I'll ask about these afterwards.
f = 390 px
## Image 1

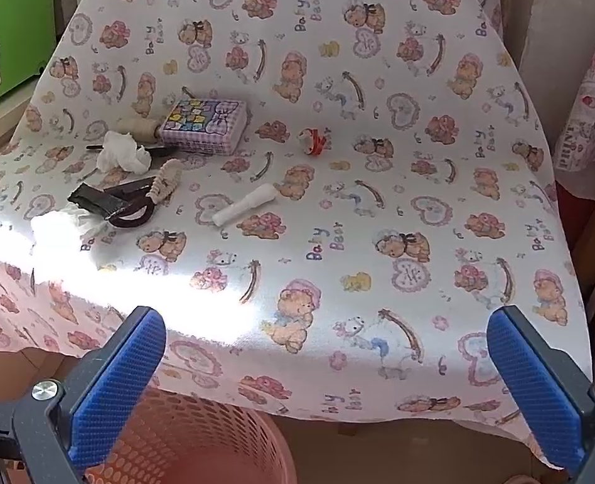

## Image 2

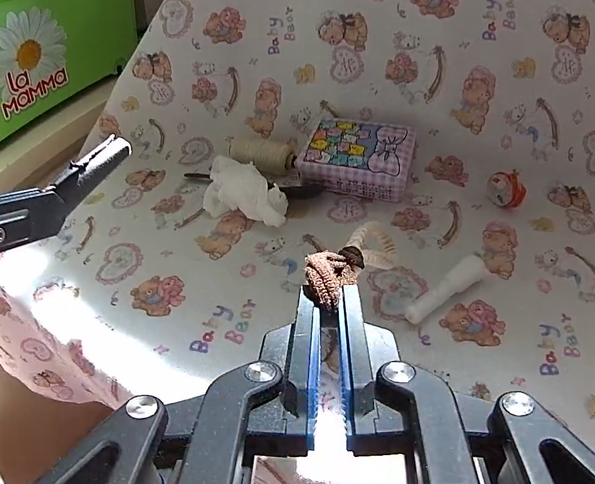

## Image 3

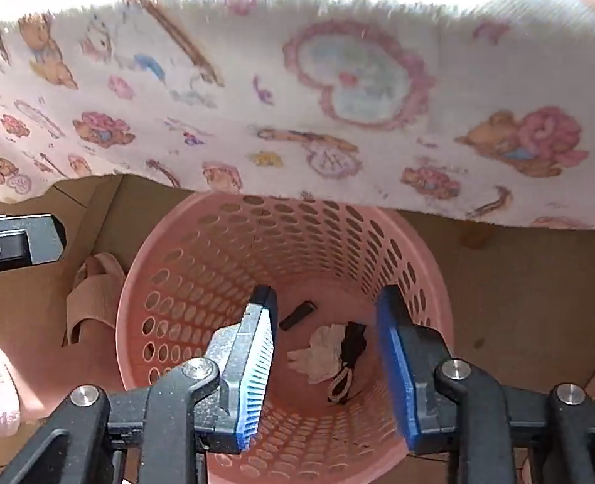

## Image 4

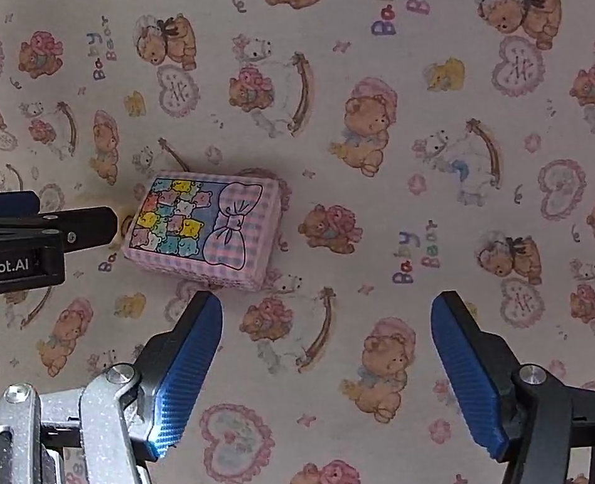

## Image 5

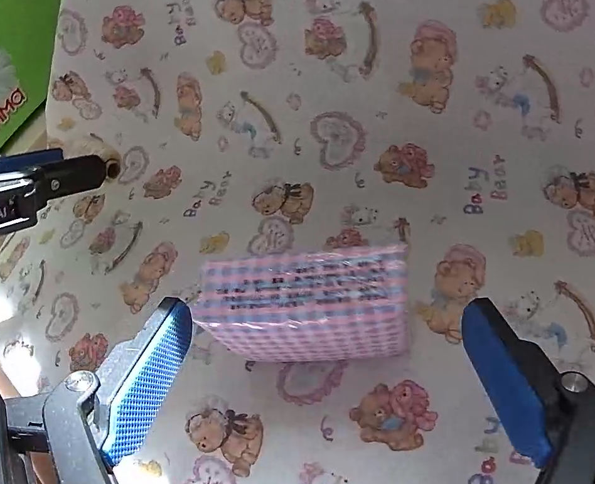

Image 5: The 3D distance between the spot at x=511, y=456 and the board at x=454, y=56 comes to 181 millimetres.
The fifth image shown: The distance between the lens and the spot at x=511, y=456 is 114 millimetres.
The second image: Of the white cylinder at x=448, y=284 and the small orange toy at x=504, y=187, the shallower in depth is the white cylinder.
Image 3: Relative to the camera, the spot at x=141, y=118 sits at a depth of 136 millimetres.
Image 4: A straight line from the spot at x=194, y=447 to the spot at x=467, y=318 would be 124 millimetres long.
